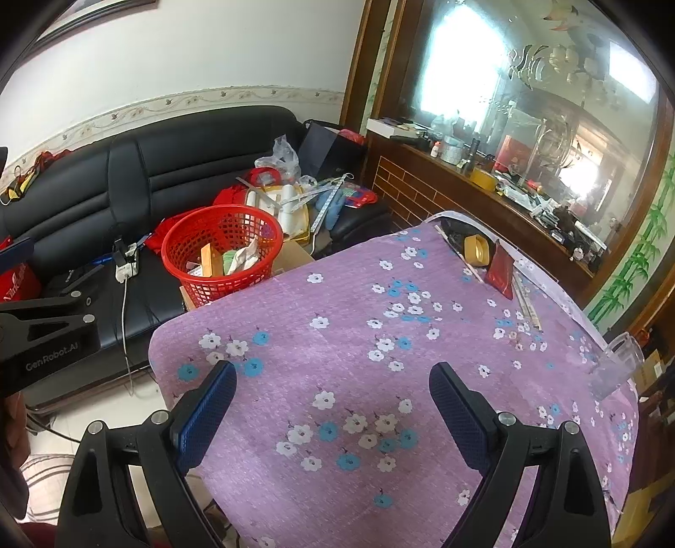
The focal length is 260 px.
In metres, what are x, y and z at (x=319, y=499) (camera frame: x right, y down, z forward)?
(-0.014, 0.208, 0.195)

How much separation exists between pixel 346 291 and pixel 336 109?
1601 millimetres

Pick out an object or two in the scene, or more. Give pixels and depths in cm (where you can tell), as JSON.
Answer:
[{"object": "clear plastic cup", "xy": [616, 366]}, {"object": "red packet", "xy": [500, 269], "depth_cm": 49.7}, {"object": "yellow tape roll", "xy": [476, 248], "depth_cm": 50.6}, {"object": "purple flowered tablecloth", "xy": [379, 337], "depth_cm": 35.3}]

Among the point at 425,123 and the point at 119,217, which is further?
the point at 425,123

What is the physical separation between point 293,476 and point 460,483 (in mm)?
196

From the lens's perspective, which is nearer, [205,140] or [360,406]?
[360,406]

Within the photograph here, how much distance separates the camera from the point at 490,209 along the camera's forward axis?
77.4 centimetres

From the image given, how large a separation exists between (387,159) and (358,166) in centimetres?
21.0

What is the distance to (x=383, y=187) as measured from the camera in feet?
3.95

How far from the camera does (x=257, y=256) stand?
1.509 feet

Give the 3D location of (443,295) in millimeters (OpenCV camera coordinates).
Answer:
(200, 8, 440)

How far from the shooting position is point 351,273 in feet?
1.40

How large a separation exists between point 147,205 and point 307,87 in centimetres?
114.8

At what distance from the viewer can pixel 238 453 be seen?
0.21 m

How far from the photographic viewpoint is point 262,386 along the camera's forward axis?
27.4 cm

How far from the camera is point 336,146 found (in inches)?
42.72

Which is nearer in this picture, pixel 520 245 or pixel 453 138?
pixel 520 245

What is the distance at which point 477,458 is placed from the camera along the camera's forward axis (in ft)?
0.20
